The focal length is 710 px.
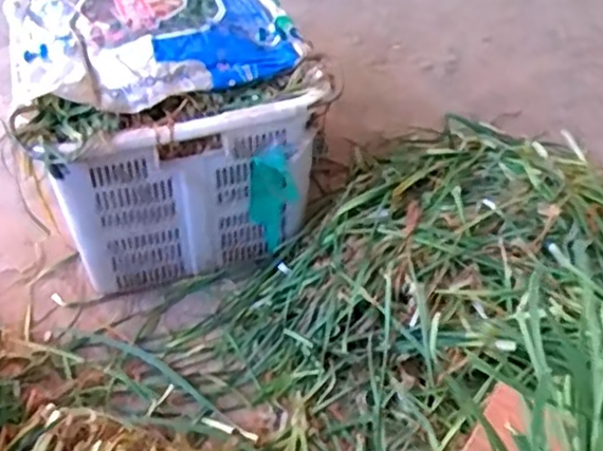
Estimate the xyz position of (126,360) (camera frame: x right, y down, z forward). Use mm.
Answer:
(-268, 207, 1075)

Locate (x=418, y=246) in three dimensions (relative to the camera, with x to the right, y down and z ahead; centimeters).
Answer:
(16.8, 3.0, 102.9)

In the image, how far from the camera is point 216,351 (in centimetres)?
109.9

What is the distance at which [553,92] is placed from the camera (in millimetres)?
1559

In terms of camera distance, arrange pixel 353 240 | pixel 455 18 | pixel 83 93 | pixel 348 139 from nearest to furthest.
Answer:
pixel 83 93, pixel 353 240, pixel 348 139, pixel 455 18

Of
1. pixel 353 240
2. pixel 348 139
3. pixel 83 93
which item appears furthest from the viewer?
pixel 348 139

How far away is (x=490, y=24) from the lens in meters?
1.779

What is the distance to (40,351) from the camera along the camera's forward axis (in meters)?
1.079

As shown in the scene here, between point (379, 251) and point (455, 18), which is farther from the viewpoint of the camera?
point (455, 18)

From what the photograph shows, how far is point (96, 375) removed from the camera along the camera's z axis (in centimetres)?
104.8

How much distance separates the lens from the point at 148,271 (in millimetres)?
1156

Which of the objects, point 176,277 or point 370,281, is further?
point 176,277

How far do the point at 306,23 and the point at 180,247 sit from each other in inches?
34.21

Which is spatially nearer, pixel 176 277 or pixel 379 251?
pixel 379 251

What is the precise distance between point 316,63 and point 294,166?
15.8 cm

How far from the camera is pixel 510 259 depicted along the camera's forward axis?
1.018m

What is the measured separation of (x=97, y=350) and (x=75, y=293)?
0.143 meters

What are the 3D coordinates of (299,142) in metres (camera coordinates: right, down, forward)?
(-0.003, -0.127, 1.068)

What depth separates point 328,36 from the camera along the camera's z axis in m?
1.735

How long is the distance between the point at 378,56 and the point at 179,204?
2.673 ft

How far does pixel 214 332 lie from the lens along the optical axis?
1.125 meters

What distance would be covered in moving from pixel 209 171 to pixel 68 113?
21.8 centimetres

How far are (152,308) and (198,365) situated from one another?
0.135 metres
